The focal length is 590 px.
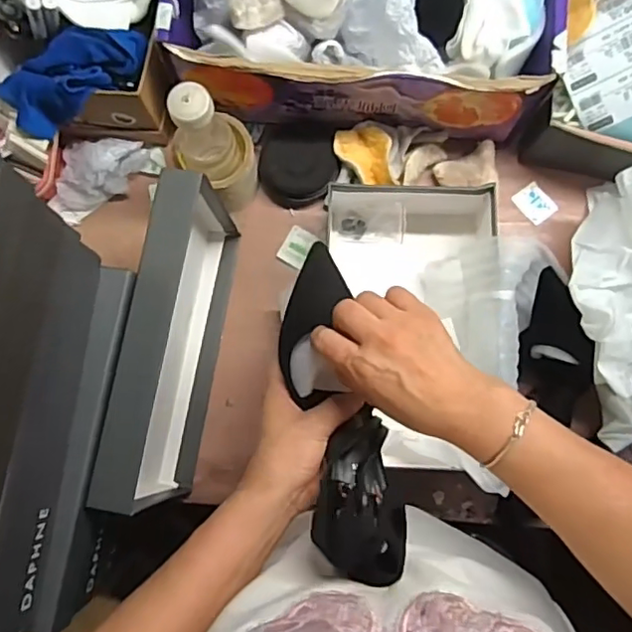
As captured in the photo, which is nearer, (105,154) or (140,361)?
(140,361)

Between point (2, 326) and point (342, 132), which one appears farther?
point (342, 132)

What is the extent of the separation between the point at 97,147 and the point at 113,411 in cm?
34.7

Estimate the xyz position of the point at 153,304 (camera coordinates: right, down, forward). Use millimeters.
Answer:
(-140, -10, 507)

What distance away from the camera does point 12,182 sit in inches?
13.33

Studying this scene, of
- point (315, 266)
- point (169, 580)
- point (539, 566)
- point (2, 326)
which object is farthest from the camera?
point (539, 566)

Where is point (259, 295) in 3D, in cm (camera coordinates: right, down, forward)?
(-6.6, -2.4, 69.0)

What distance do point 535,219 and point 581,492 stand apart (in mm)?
412

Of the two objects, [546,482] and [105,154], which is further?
[105,154]

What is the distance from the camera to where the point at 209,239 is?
27.50 inches

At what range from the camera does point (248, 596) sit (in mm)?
366

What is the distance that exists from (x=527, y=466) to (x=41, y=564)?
0.37m

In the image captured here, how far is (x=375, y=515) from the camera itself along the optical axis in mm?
375

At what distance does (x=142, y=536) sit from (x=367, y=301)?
1.307 feet

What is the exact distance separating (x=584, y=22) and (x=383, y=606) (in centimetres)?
62.8

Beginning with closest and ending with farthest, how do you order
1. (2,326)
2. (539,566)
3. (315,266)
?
(2,326) → (315,266) → (539,566)

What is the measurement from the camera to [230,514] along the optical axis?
16.26 inches

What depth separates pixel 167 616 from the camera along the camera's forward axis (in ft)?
1.26

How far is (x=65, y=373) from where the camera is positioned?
1.512 ft

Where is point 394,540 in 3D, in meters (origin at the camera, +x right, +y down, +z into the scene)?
(0.052, 0.150, 0.394)

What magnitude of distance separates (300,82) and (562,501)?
1.493 feet

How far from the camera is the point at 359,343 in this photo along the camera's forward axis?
40.6cm

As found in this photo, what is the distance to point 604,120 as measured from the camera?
26.10 inches
